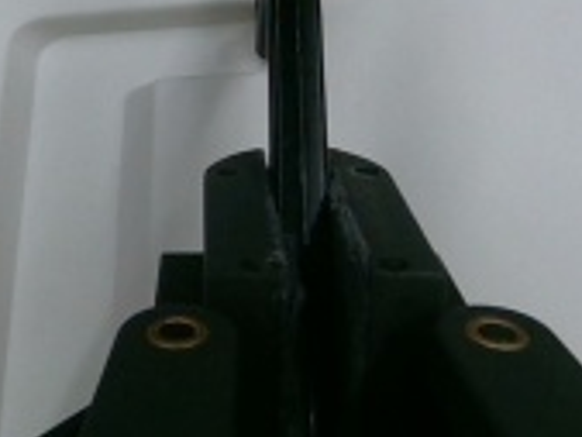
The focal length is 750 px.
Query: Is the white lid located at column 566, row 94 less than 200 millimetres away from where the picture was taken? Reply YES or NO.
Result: YES
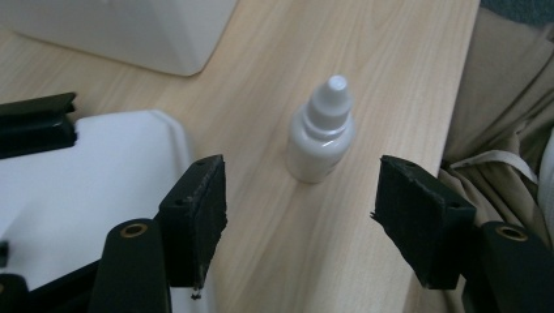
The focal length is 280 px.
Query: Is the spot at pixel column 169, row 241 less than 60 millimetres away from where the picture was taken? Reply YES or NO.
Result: NO
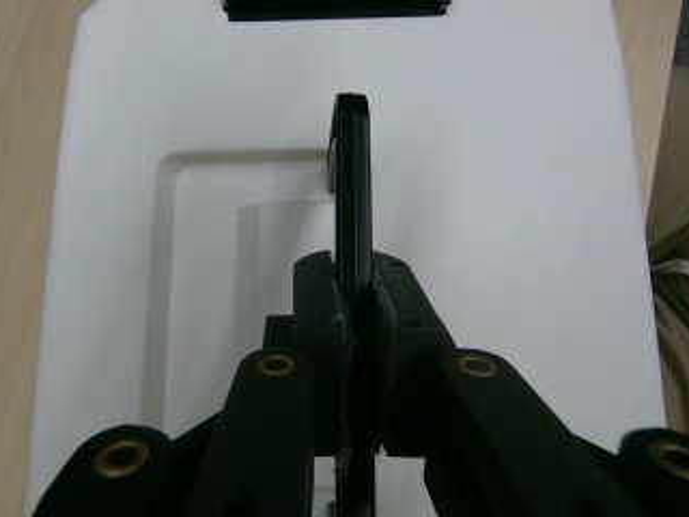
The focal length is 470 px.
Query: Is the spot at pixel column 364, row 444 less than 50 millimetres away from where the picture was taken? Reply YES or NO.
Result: NO
